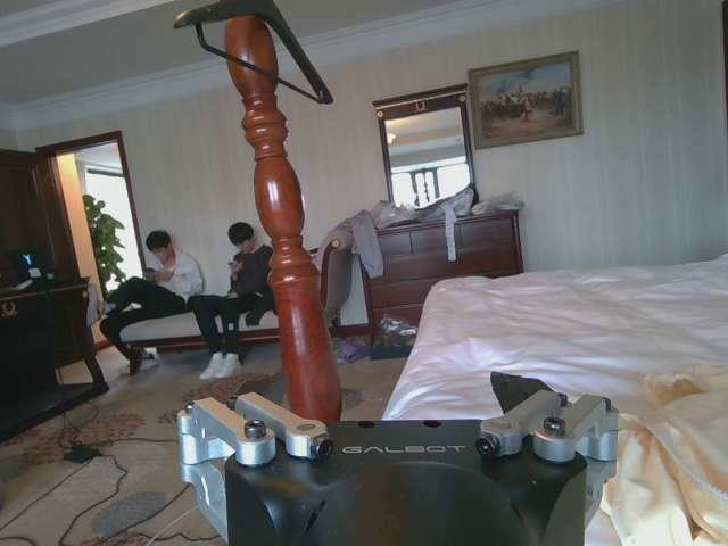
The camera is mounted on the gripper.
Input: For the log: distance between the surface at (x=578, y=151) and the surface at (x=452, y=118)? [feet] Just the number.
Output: 3.3
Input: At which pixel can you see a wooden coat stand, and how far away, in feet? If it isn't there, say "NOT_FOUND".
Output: (x=283, y=297), 2.5 ft
